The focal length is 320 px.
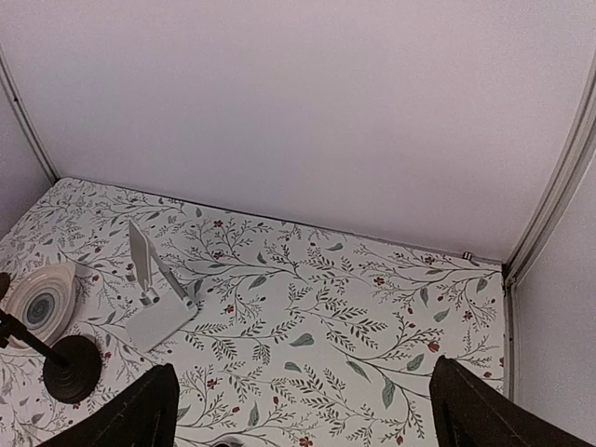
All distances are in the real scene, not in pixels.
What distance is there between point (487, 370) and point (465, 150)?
0.29 m

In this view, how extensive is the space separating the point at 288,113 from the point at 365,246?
239mm

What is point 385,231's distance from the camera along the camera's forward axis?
51.2 cm

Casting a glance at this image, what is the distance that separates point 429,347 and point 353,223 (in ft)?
0.78

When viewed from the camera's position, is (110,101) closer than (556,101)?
No

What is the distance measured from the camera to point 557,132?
0.981 feet

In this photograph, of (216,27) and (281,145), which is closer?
(216,27)

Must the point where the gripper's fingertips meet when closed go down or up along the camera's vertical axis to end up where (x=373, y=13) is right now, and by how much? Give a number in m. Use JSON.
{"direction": "up", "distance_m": 0.285}

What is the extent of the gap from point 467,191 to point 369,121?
0.569 ft

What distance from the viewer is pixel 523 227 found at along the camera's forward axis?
1.337ft

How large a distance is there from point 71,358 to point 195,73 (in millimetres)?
467

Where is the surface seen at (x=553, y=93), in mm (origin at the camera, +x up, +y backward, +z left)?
(152, -272, -303)

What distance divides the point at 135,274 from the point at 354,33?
1.616 ft

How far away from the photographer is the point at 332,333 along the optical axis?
400 millimetres

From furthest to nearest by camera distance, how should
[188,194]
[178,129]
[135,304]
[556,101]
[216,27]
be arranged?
[188,194] → [178,129] → [135,304] → [216,27] → [556,101]

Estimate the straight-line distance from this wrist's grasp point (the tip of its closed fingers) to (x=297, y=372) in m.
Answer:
0.30

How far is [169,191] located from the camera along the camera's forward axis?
0.64 meters

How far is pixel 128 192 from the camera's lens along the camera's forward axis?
0.67m

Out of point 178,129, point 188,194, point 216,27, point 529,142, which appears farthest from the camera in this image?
point 188,194

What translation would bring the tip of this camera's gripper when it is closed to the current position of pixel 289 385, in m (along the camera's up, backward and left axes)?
(-0.147, -0.260, 0.013)

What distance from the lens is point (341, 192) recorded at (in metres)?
0.49

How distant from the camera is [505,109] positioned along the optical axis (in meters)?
0.31

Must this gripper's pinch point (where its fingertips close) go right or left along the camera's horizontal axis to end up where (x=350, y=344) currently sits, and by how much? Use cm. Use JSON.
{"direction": "right", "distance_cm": 6.5}

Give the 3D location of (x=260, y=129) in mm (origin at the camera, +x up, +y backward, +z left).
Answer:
(137, -459, 58)

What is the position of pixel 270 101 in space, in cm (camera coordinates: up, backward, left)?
(16.8, -42.2, 4.0)

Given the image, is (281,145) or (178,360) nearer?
(178,360)

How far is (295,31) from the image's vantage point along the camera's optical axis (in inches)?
13.39
